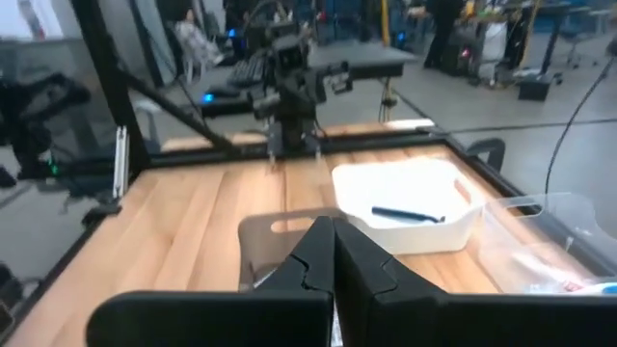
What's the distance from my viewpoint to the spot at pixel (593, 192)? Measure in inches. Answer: 81.2in
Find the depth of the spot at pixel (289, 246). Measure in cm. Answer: 44.0cm
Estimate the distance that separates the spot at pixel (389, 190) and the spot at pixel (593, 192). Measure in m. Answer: 2.343m
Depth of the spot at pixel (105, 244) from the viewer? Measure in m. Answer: 0.506m
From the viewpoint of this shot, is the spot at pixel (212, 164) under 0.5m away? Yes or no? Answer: No
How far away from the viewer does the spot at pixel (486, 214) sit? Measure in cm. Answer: 39.3cm
